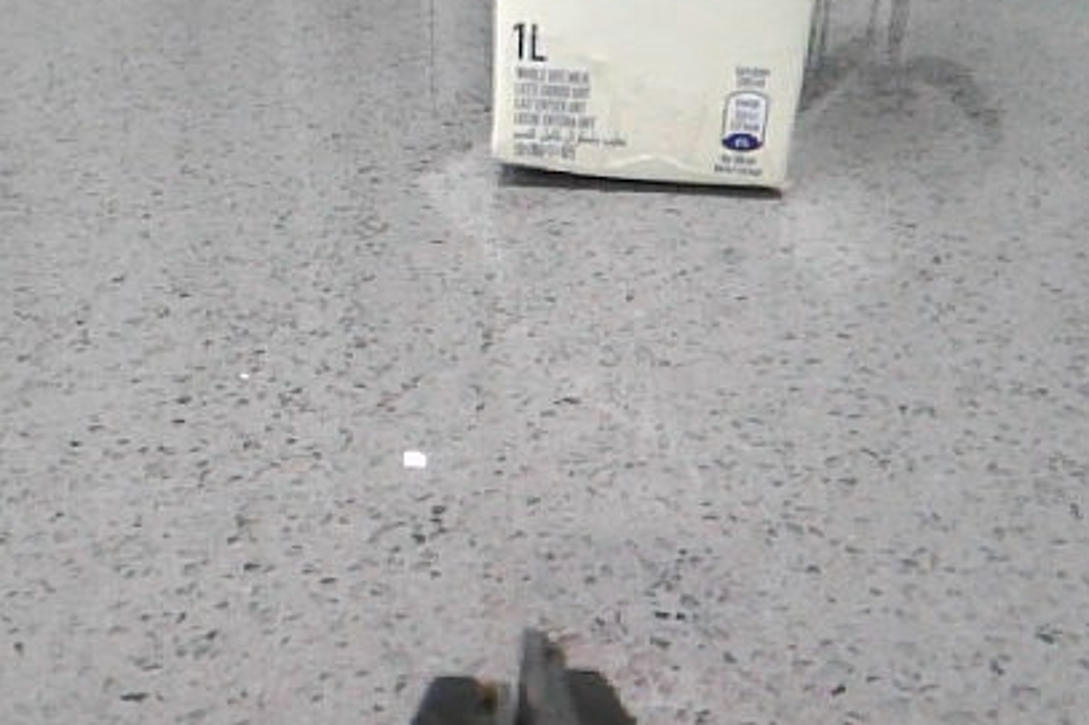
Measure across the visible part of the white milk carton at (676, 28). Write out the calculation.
Real span ~ 7.0 cm
Edges: (497, 27), (807, 30)
Span in pixels = sqrt((807 - 497)**2 + (30 - 27)**2) = 310 px
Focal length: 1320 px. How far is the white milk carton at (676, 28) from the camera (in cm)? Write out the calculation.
Depth = focal length * real span / span in pixels = 1320 * 7.0 / 310 = 29.8 cm
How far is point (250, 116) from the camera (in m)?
0.369
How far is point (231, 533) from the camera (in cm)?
21.1
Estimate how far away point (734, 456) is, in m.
0.230
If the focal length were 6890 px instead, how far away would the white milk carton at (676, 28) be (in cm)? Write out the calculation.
Depth = focal length * real span / span in pixels = 6890 * 7.0 / 310 = 155.6 cm
